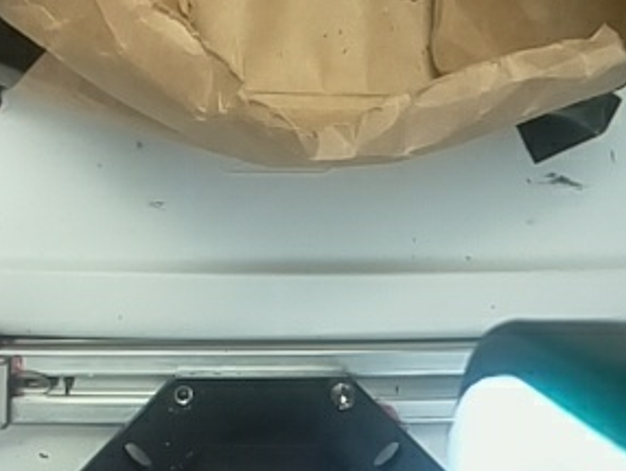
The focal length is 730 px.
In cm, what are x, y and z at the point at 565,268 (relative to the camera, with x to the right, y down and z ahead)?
(10.0, 1.3, 31.1)

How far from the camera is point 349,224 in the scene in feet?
0.97

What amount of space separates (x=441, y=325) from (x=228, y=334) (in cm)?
8.3

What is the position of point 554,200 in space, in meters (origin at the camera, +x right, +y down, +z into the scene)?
(0.096, -0.014, 0.310)

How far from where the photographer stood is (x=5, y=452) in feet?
0.91

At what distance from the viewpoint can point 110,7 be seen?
0.16 m

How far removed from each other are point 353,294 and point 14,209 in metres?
0.14

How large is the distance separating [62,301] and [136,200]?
49mm

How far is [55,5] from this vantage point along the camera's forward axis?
0.541 ft

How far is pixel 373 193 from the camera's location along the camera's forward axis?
297 mm

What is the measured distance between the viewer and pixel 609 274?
31.4 centimetres

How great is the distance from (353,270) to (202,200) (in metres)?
0.07

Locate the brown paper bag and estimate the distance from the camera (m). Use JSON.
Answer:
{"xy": [224, 93], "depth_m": 0.174}

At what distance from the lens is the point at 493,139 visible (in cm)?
30.4

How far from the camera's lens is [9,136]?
0.27 meters
